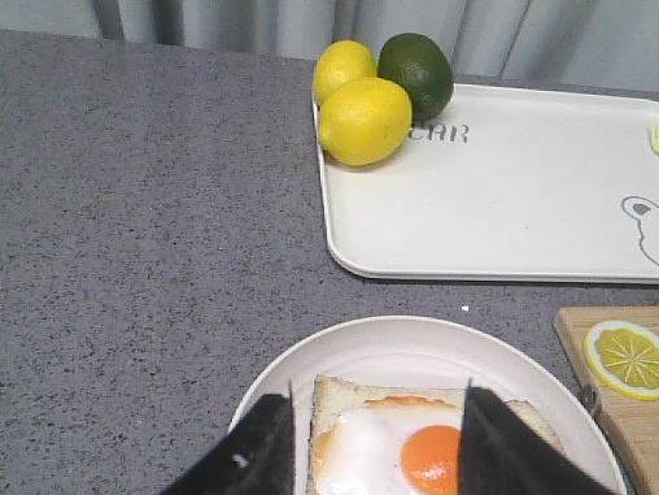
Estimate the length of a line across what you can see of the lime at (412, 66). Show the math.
Physical size ≈ 7.5 cm
Endpoints: (390, 38), (444, 106)
Size in pixels = sqrt((444 - 390)^2 + (106 - 38)^2) = 87 px
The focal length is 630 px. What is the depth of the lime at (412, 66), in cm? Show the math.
Depth = focal length * physical size / size in pixels = 630 * 7.5 / 87 = 54.3 cm
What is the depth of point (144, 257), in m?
0.414
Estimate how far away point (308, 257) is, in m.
0.437
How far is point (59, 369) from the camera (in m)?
0.347
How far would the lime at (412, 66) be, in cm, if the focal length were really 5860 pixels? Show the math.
Depth = focal length * physical size / size in pixels = 5860 * 7.5 / 87 = 505.2 cm
